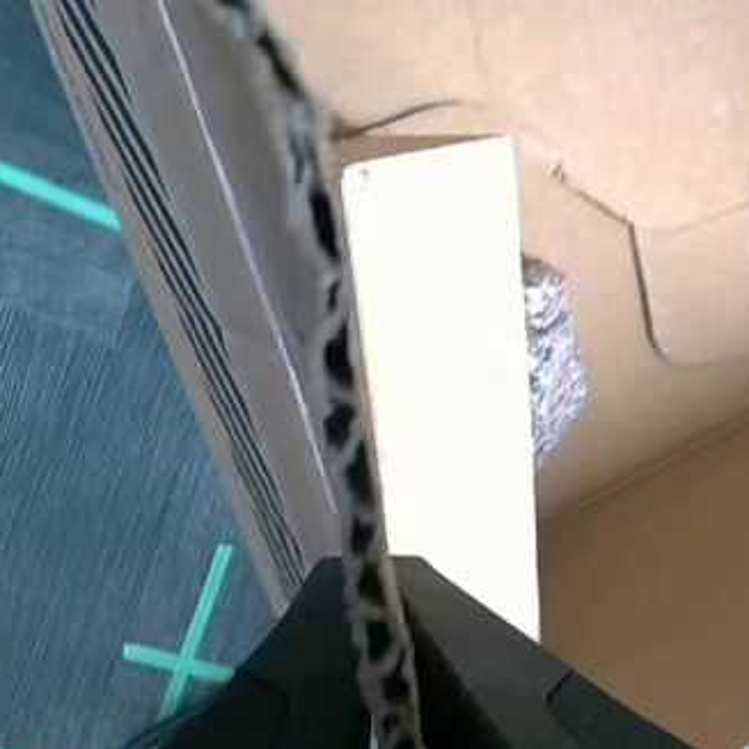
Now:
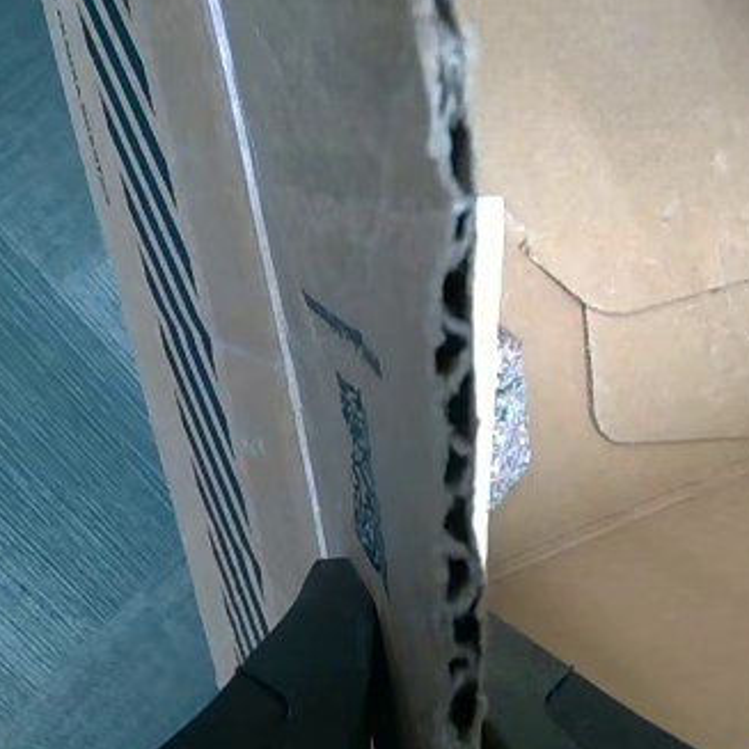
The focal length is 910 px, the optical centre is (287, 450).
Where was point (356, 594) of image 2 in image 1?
on the gripper
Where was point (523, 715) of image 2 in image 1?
on the gripper
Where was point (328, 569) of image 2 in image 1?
on the gripper
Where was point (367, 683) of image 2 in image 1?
on the gripper
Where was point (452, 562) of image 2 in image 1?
on the gripper
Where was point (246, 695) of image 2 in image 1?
on the gripper
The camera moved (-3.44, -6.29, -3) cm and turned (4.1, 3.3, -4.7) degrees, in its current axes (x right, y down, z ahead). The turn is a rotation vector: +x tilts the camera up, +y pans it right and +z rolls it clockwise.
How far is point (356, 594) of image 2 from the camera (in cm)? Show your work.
In image 1: it moves with the camera, so can't triangulate
Estimated depth ~ 9.1 cm
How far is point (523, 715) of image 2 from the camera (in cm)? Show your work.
In image 1: it moves with the camera, so can't triangulate
Estimated depth ~ 6.6 cm
